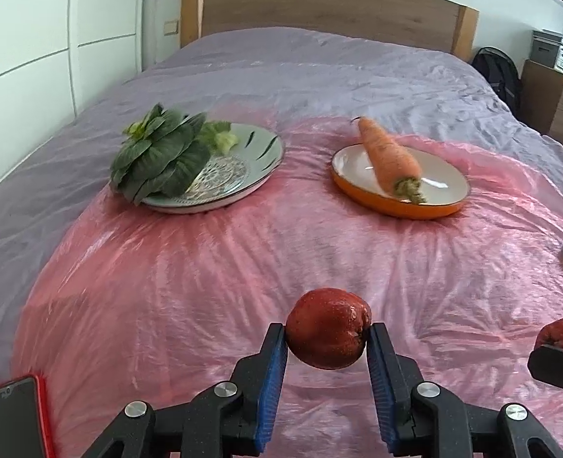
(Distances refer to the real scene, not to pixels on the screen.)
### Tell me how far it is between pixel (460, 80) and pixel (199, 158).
1.222 m

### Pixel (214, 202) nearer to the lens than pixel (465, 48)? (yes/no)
yes

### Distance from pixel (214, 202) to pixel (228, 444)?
I get 0.236 m.

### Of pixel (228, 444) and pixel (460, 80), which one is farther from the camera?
It's pixel (460, 80).

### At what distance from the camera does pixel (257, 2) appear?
1.203 m.

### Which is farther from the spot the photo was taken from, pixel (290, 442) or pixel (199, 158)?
Pixel (199, 158) is the farther one.

